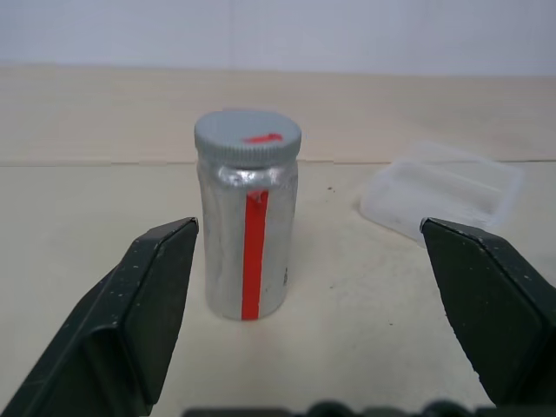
[INFO] Euclidean distance the surface at (205, 208) to the surface at (485, 248): 12.9 cm
[INFO] depth reading for the surface at (327, 276): 23.5 cm
[INFO] depth to the surface at (485, 248): 7.4 cm
[INFO] true distance the surface at (401, 228) to the surface at (296, 347): 14.3 cm
[INFO] measured depth of the surface at (374, 314): 20.9 cm
[INFO] farther from viewpoint the surface at (401, 228) vs the surface at (205, 208): The surface at (401, 228)
[INFO] point-to-point distance the surface at (343, 336)–the surface at (374, 314): 2.7 cm
[INFO] measured depth of the surface at (343, 336): 19.5 cm
